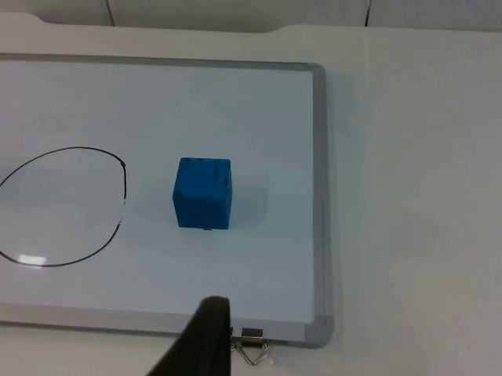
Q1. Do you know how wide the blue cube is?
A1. 0.055 m

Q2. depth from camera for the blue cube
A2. 0.441 m

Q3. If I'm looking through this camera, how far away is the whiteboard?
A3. 0.570 m

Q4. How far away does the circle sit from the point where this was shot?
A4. 0.504 m

